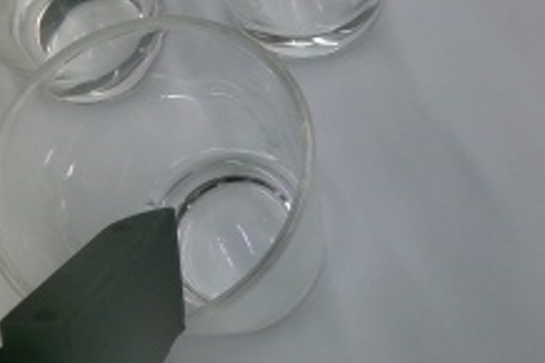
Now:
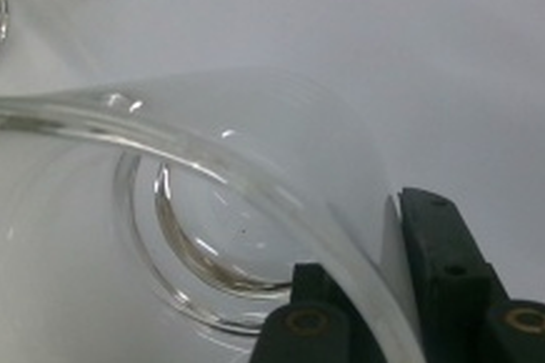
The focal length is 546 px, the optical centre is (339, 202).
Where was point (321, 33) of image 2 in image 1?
[498, 211]
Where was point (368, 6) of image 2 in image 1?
out of view
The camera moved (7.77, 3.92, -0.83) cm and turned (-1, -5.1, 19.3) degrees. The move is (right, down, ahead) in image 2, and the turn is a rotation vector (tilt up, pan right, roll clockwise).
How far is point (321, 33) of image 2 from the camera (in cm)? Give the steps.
Match in image 1: (498, 211)
Lens distortion: small
Without the rotation = (498, 211) rotated by (1, 5.1, -19.3) degrees = (544, 139)
Disparity in x = 544 - 321 = 223 px
Pixels from centre = 544 - 339 = 205 px
Depth = (focal length * move right - pixels from centre * move ahead) / disparity = (546 * 7.77 - 205 * (-0.83)) / 223 = (4242.42 - (-170.15)) / 223 = 4412.57 / 223 = 19.8 cm
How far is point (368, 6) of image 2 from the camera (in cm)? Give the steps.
Match in image 1: out of view, so can't triangulate
Depth by eye ≈ 19.5 cm
